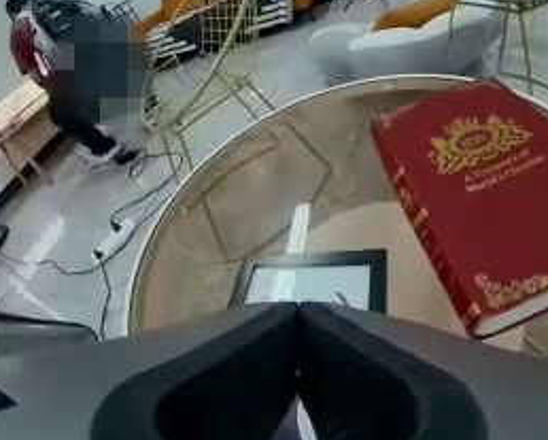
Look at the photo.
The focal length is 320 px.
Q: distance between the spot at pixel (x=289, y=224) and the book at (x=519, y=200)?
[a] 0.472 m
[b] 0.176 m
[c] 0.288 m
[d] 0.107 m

a

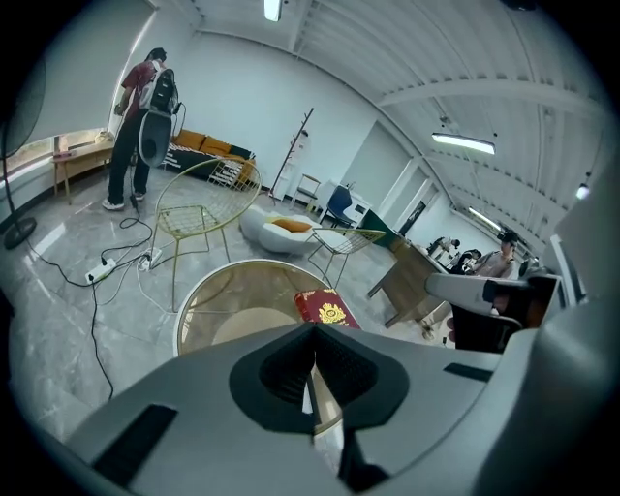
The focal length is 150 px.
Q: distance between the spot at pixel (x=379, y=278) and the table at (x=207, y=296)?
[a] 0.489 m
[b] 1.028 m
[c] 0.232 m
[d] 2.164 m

d

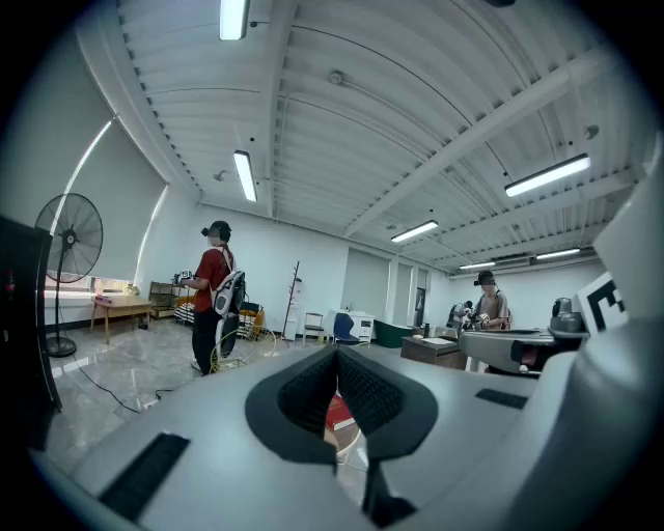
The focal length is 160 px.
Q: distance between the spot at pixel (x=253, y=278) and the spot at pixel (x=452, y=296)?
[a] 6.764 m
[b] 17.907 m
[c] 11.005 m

a

